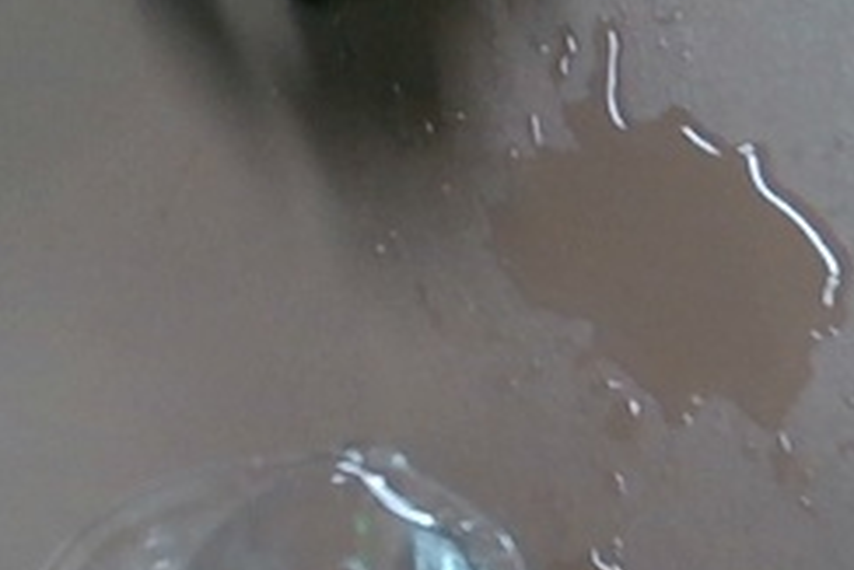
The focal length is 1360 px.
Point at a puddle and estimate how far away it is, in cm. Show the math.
Pixel: (652, 232)
Opposite edges: (549, 148), (811, 364)
Size in the image = √((811 - 549)² + (364 - 148)²) = 340 px
Actual size ≈ 7.9 cm
Distance = focal length × actual size / size in the image = 1360 × 7.9 / 340 = 31.6 cm
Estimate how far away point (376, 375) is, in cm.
33.8
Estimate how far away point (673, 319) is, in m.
0.310
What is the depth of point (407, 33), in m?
0.342
